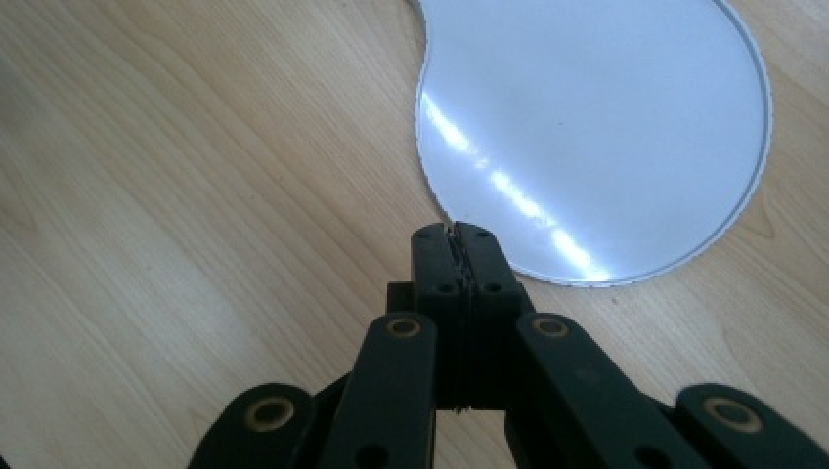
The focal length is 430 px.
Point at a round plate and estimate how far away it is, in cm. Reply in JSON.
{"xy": [595, 102], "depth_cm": 20.8}
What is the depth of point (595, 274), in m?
0.203
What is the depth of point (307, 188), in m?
0.229
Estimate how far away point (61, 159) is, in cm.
24.2
